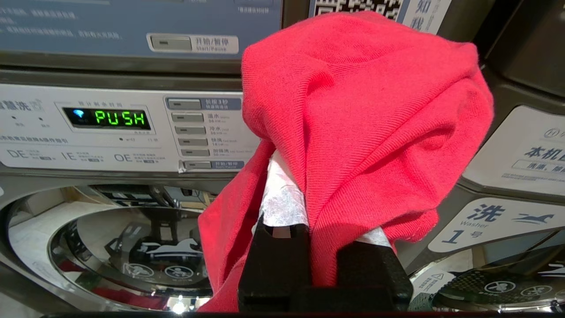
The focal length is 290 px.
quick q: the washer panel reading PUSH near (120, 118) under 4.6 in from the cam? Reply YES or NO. NO
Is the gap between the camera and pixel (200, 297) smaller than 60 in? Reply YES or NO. YES
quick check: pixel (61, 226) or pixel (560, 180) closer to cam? pixel (560, 180)
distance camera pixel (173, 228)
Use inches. about 17.9 in
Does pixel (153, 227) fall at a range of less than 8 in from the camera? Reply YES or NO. NO
